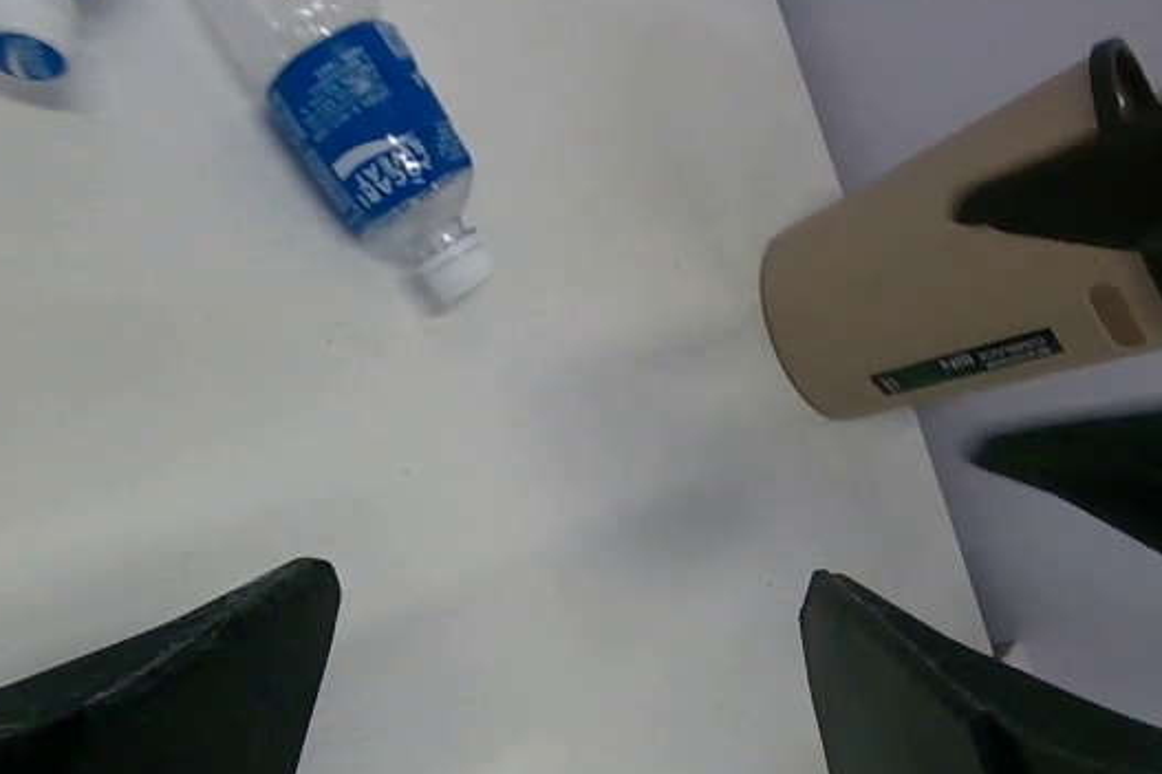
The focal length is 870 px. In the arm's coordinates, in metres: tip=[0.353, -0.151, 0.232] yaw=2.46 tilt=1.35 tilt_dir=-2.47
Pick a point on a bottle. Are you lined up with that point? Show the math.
Bottle: at (303, 34)
Going straight down, the gripper lands at: (147, 702)
Gap right in the image ~ -0.010 m, ignoring height (the point only appears right of the landing spot because of the viewpoint)
Gap up in the image ~ 0.256 m
Image right, in the arm's axes = (cos(yaw), sin(yaw)) = (cos(2.46), sin(2.46)) = (-0.777, 0.630)
Image up, in the arm's axes = (-sin(yaw), cos(yaw)) = (-0.630, -0.777)
Move = gap right * image right + gap up * image up = -0.010 * (-0.777, 0.630) + 0.256 * (-0.630, -0.777) = (-0.154, -0.205) m
Target = tip + move = (0.353, -0.151) + (-0.154, -0.205) = (0.199, -0.356) m
Length of the move = sqrt((-0.154)**2 + (-0.205)**2) = 0.256 m
Lined up (within 0.02 m)? 0.256 >= 0.02, so no
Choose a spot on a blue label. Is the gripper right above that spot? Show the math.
Blue label: at (358, 111)
Going straight down, the gripper lands at: (147, 702)
Gap right in the image ~ 0.016 m
Gap up in the image ~ 0.231 m
Image right, in the arm's axes = (cos(yaw), sin(yaw)) = (cos(2.46), sin(2.46)) = (-0.777, 0.630)
Image up, in the arm's axes = (-sin(yaw), cos(yaw)) = (-0.630, -0.777)
Move = gap right * image right + gap up * image up = 0.016 * (-0.777, 0.630) + 0.231 * (-0.630, -0.777) = (-0.158, -0.169) m
Target = tip + move = (0.353, -0.151) + (-0.158, -0.169) = (0.195, -0.320) m
Length of the move = sqrt((-0.158)**2 + (-0.169)**2) = 0.231 m
Lined up (within 0.02 m)? 0.231 >= 0.02, so no
